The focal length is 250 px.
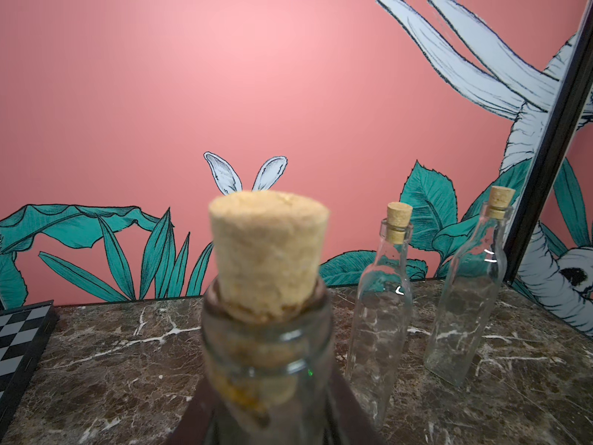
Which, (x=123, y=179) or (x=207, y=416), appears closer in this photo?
(x=207, y=416)

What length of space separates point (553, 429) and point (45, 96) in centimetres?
87.3

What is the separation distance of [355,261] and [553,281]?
0.445 metres

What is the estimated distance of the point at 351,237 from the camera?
1.989 feet

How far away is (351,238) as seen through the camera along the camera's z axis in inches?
23.91

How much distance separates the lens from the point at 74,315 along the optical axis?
1.489 feet

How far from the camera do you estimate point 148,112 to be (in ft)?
1.377

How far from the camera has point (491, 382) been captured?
413mm

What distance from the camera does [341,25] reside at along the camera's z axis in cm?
45.0

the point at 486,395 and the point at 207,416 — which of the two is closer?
the point at 207,416

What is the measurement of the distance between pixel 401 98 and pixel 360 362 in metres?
0.465

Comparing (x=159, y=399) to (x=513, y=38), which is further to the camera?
(x=513, y=38)

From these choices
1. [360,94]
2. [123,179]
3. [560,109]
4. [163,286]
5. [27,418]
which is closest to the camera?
[27,418]

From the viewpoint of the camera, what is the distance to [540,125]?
23.81 inches

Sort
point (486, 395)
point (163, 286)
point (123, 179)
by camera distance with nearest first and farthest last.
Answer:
point (486, 395) → point (123, 179) → point (163, 286)

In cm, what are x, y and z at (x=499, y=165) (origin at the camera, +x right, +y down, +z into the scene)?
(46.5, -12.5, 62.3)

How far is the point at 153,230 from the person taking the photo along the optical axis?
0.491 meters

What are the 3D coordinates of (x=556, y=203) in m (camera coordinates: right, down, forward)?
(0.578, -0.042, 0.621)

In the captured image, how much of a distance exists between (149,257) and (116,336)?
0.149 meters

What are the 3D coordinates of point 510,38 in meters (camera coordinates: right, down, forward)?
(0.418, -0.341, 0.526)

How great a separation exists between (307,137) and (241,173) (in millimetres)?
148

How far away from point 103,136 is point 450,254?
82.3 cm

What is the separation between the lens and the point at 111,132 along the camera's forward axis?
415mm
